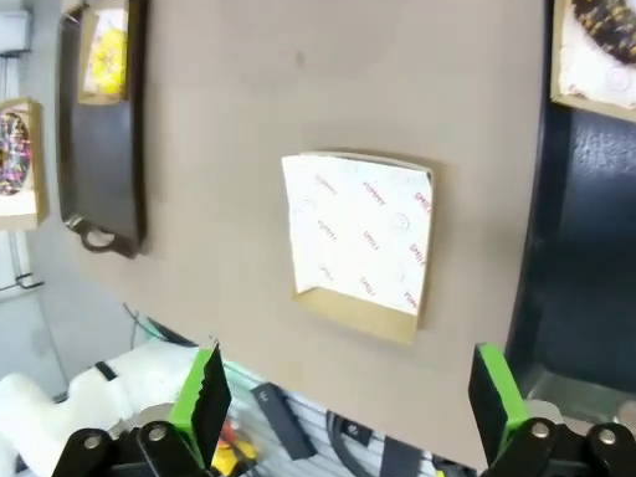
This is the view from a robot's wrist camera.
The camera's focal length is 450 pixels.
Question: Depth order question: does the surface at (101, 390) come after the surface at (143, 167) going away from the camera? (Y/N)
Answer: Y

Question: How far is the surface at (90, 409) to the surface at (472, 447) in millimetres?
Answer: Approximately 623 mm

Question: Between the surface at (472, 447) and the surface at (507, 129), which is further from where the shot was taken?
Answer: The surface at (472, 447)

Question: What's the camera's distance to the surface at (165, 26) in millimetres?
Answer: Approximately 500 mm

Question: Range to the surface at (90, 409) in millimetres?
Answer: Approximately 673 mm

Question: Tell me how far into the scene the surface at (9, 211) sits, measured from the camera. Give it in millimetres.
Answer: Approximately 422 mm

